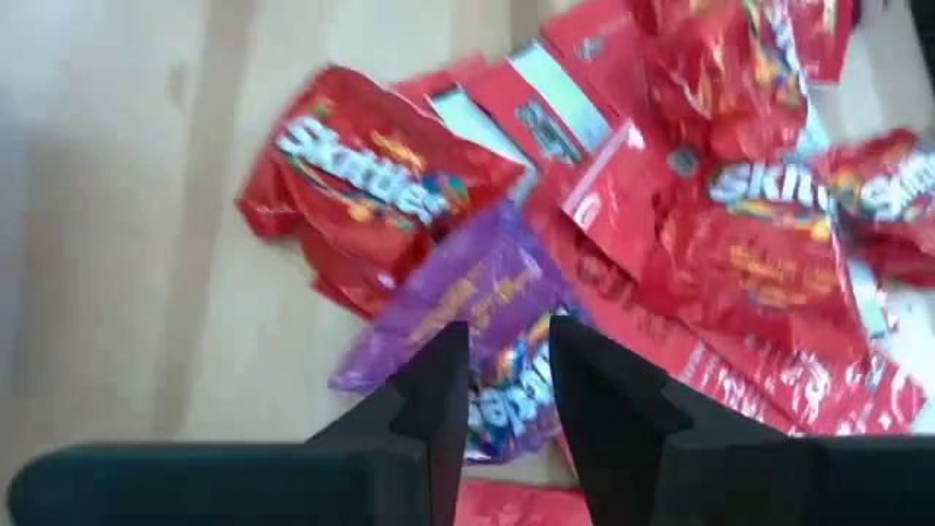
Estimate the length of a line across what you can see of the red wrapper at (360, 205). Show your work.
Real size ≈ 6.2 cm
Endpoints: (317, 268), (423, 114)
Apparent size = √((423 - 317)² + (268 - 114)²) = 187 px
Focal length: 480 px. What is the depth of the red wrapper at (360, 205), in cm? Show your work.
Distance from the camera = focal length · real size / apparent size = 480 · 6.2 / 187 = 15.9 cm
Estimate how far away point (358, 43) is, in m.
0.176
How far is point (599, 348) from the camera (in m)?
0.087
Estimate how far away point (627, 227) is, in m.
0.158
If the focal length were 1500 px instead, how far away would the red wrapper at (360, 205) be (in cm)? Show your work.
Distance from the camera = focal length · real size / apparent size = 1500 · 6.2 / 187 = 49.7 cm
